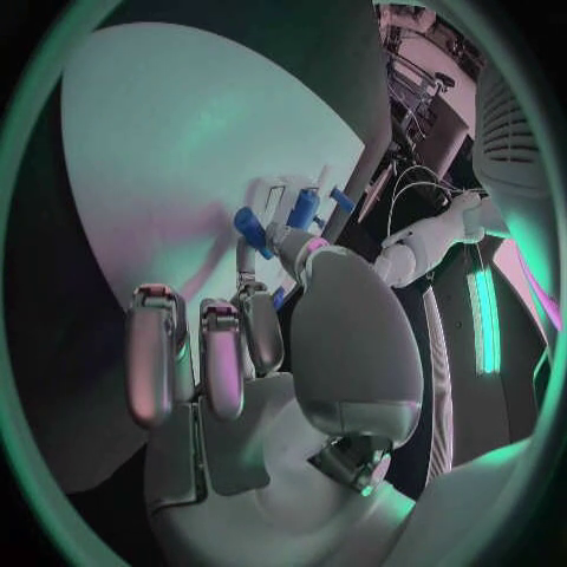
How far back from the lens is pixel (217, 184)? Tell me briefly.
Estimated at 8.8 cm.
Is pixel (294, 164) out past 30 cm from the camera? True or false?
false
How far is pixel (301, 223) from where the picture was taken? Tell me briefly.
Somewhere near 15.5 cm.
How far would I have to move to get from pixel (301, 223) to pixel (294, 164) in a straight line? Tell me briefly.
roughly 4.7 cm
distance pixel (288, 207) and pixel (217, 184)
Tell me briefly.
Somewhere around 7.3 cm.
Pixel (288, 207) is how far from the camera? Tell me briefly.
14.4 cm from the camera.
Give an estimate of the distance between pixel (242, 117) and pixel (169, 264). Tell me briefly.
The distance is about 8.6 cm.
